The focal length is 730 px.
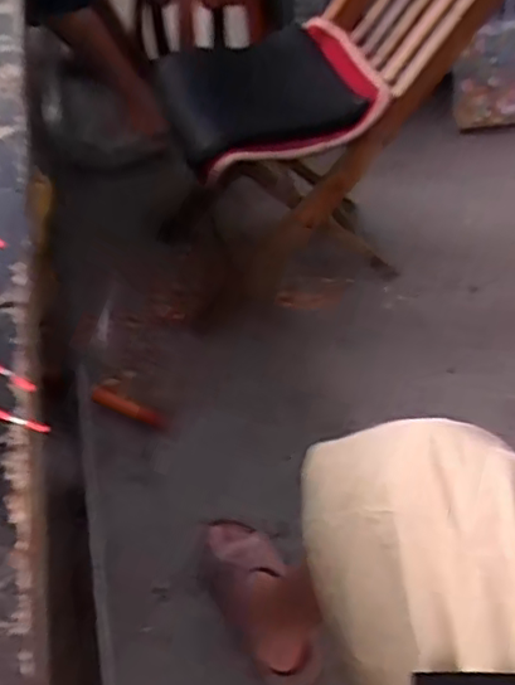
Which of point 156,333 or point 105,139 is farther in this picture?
point 105,139

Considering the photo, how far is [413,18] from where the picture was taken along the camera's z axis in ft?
3.889

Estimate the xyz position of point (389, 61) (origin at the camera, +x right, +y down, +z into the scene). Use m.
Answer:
(0.226, -0.482, 1.263)

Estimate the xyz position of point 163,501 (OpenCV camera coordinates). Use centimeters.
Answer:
(-14.2, 23.8, 107.8)

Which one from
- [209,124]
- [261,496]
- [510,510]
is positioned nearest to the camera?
[510,510]

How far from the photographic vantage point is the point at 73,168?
1.656m

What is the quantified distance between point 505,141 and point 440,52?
47.3 cm

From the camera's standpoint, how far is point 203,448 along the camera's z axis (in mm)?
1137

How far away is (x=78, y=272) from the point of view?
4.562ft

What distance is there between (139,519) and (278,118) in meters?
0.648

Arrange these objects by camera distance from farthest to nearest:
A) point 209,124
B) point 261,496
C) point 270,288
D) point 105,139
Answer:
point 105,139
point 270,288
point 209,124
point 261,496

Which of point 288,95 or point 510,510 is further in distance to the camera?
point 288,95

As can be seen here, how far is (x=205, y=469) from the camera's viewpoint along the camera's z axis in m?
1.114

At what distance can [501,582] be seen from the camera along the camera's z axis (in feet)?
1.697

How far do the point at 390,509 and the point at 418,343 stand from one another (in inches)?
27.96

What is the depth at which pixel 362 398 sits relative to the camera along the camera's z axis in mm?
1181

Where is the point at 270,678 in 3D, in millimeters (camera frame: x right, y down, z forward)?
(15, 408, 876)

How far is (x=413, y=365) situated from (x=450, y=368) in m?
0.062

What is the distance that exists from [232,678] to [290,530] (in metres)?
0.221

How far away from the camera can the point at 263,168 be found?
43.28 inches

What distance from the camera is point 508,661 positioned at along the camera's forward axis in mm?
481

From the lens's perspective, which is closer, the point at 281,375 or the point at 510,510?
the point at 510,510

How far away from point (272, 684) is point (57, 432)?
0.450 metres
